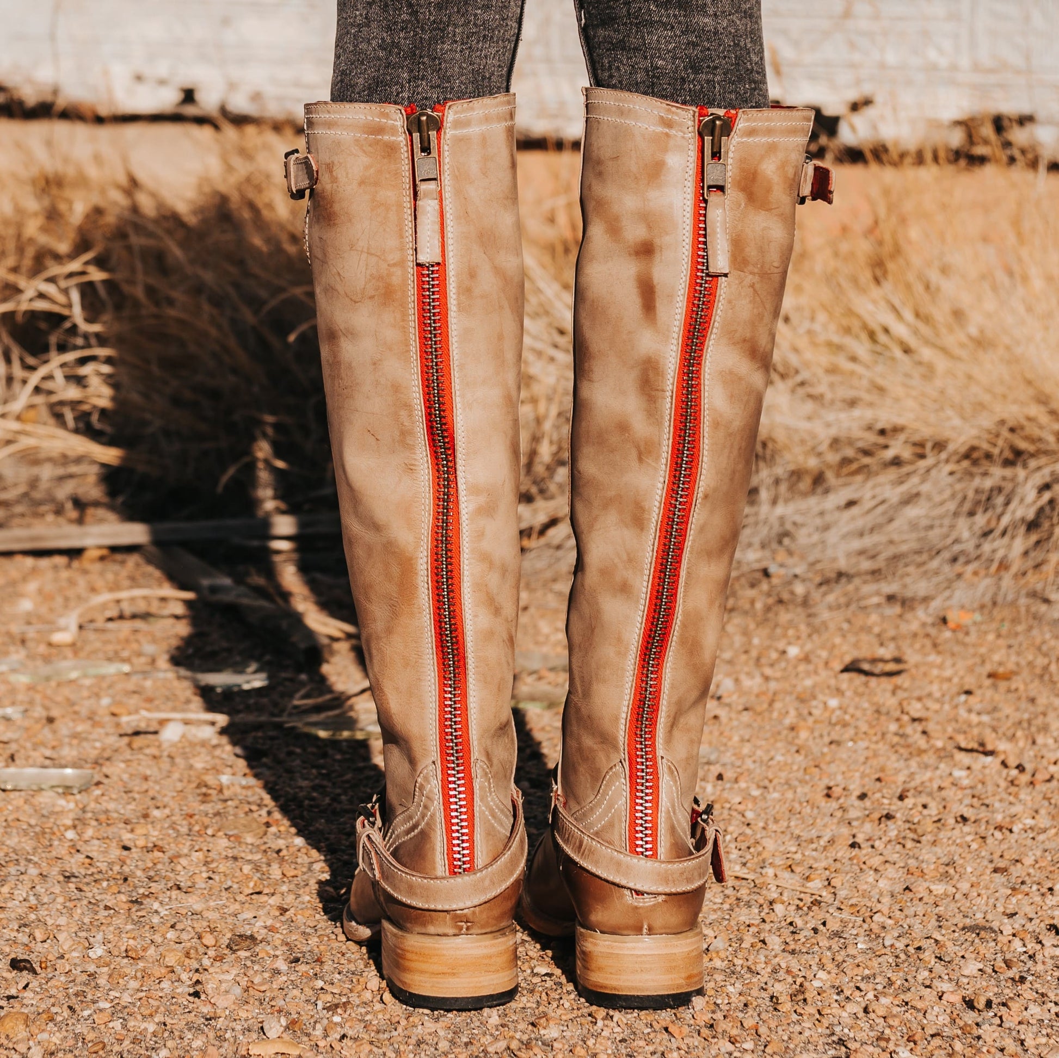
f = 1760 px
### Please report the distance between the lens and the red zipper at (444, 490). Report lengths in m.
0.815

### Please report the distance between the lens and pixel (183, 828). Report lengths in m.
1.029

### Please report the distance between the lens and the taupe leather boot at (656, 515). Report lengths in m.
0.820

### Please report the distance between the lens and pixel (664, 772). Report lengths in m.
0.851

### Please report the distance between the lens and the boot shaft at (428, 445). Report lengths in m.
0.810

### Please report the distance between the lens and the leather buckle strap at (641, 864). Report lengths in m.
0.836

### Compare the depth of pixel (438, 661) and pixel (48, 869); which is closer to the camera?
pixel (438, 661)

